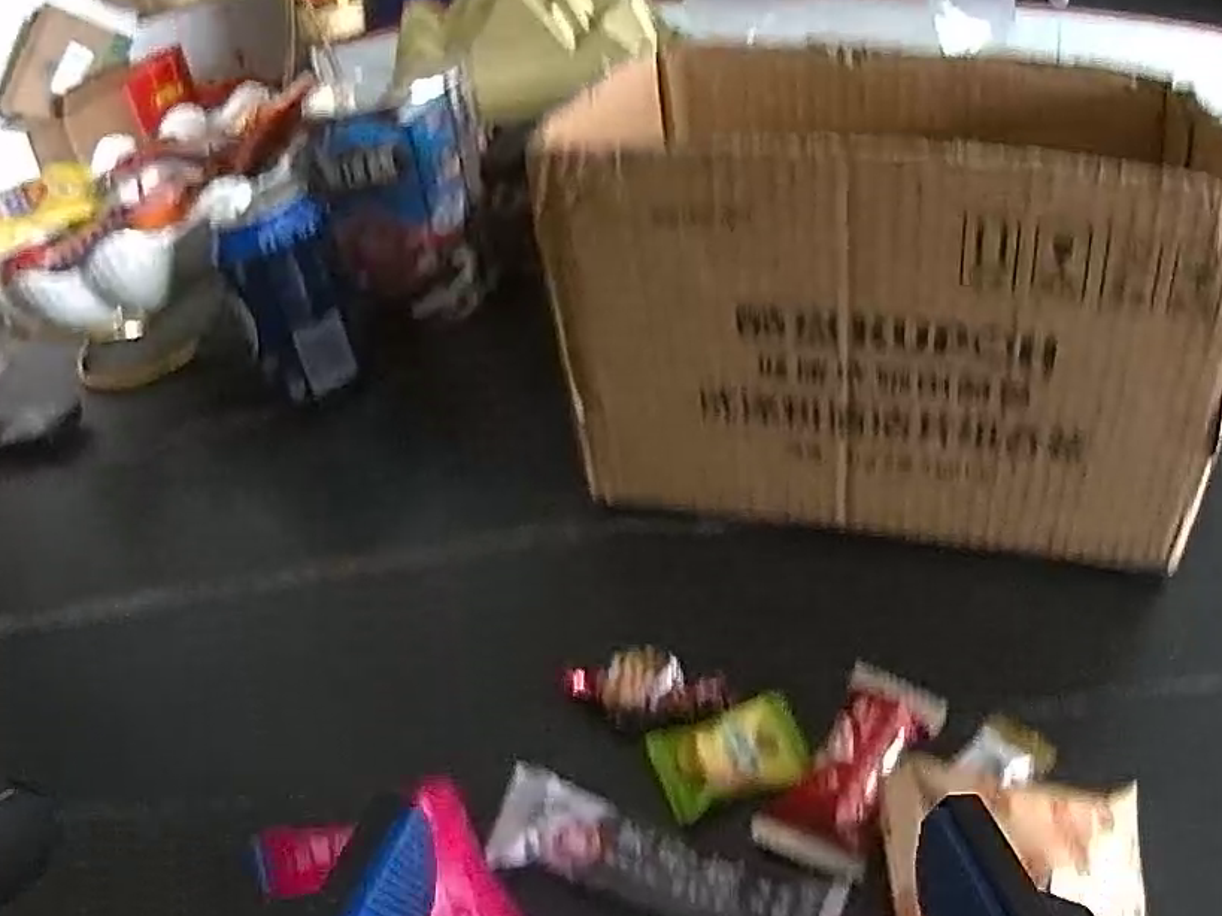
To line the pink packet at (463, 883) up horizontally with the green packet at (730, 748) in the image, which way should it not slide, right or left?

left

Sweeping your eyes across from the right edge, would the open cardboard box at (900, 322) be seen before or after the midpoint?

before

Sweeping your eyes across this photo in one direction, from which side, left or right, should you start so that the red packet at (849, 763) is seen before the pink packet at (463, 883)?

right

